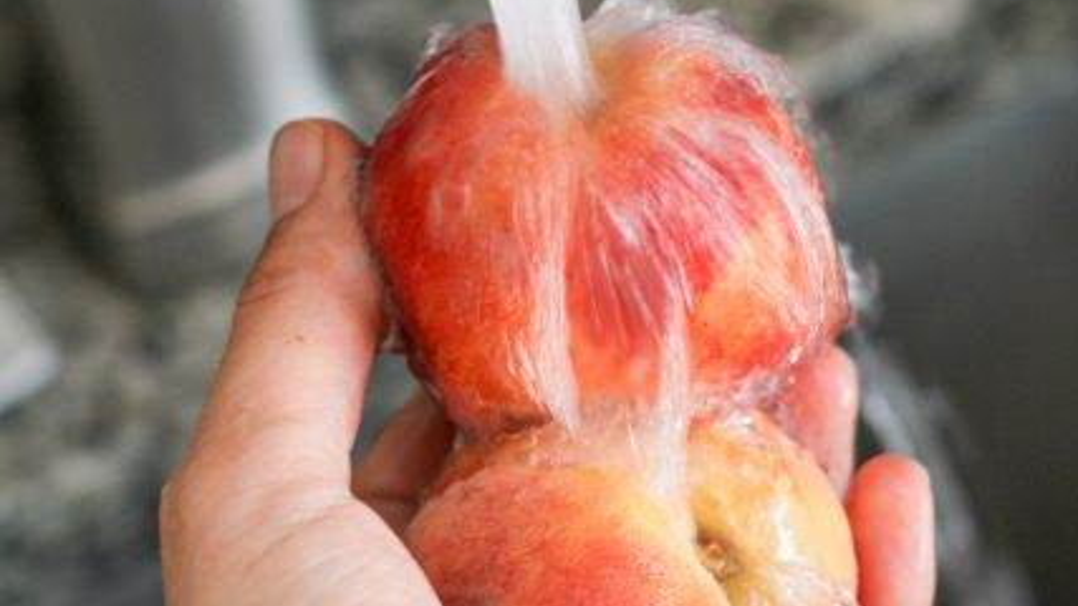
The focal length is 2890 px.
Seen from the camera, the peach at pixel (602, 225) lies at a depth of 44.1 cm.
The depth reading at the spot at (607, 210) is 44.1 cm.
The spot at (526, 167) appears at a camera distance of 44.1 cm.
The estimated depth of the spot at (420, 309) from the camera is 44.9 cm.
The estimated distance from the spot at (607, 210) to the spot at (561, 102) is 2.0 cm.
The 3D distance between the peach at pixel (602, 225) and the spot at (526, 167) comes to 1.5 cm.
